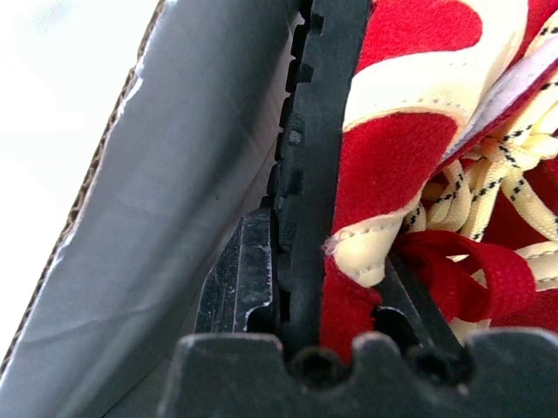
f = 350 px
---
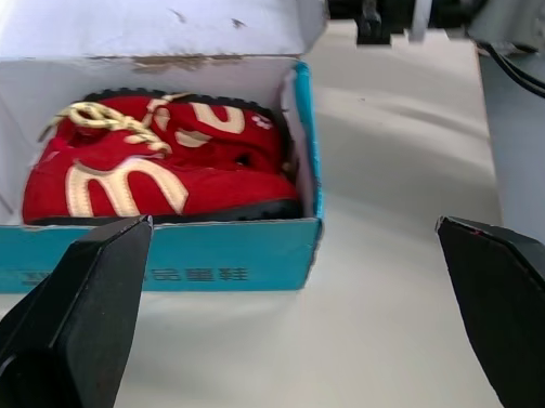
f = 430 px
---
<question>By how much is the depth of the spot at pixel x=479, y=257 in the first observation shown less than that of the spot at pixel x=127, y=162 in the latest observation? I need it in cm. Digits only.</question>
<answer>19</answer>
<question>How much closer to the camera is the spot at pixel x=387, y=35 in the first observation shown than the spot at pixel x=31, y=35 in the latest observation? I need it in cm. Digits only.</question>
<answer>24</answer>
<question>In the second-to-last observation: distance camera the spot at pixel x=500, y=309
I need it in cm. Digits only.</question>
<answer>7</answer>
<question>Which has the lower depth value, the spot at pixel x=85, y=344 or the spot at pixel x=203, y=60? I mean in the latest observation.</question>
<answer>spot at pixel x=85, y=344</answer>
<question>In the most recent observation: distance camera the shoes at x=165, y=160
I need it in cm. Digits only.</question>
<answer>28</answer>
